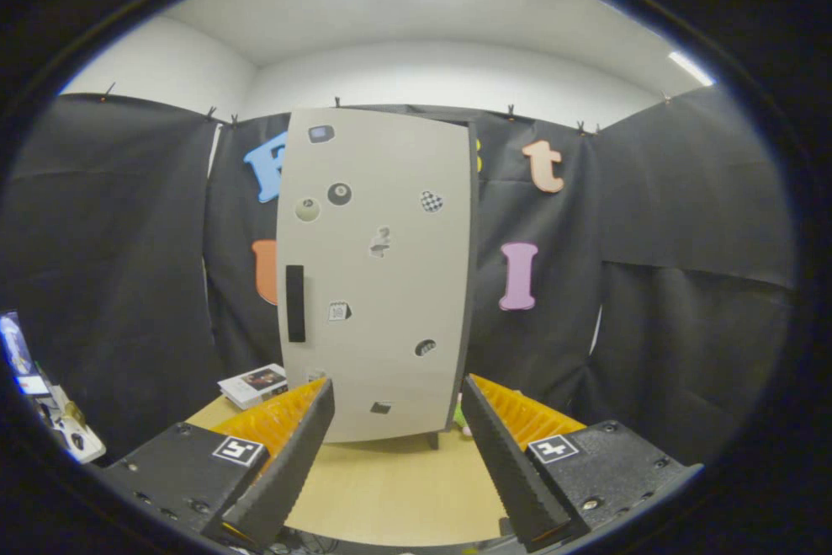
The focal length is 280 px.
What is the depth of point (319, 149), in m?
0.430
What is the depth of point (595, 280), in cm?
97.4
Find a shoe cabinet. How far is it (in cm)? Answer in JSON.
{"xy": [383, 272], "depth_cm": 49.6}
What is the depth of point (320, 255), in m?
0.464
